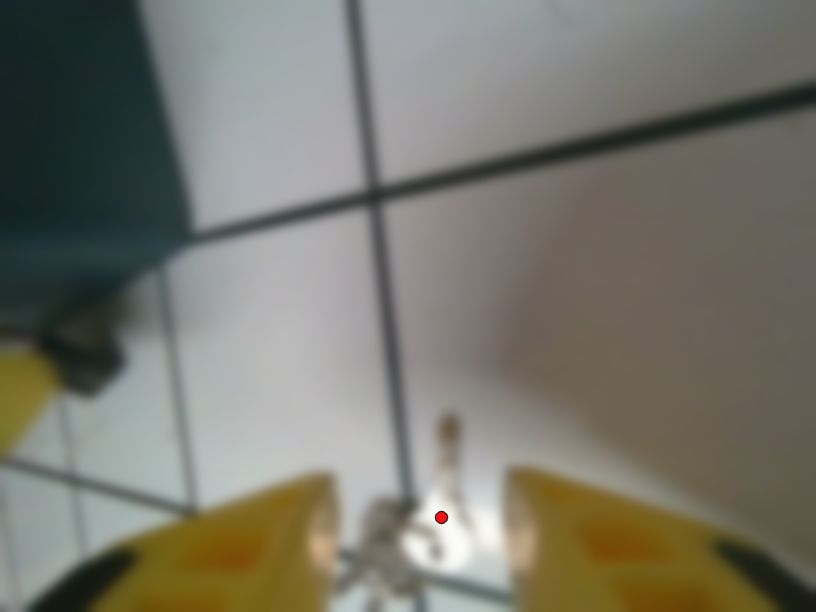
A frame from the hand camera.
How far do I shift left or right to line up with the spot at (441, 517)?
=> 0.6 cm right
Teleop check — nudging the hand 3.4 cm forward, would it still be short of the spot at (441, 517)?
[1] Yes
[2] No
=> [2] No
